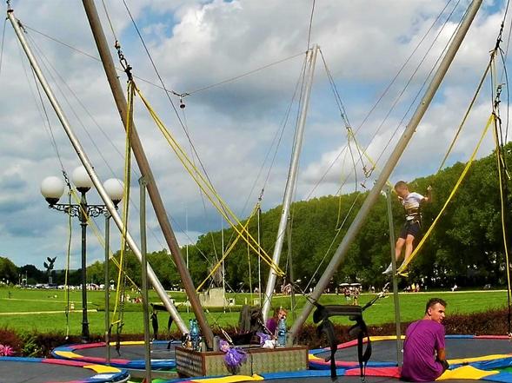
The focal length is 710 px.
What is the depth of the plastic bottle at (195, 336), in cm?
853.1
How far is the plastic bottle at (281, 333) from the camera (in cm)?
860.9
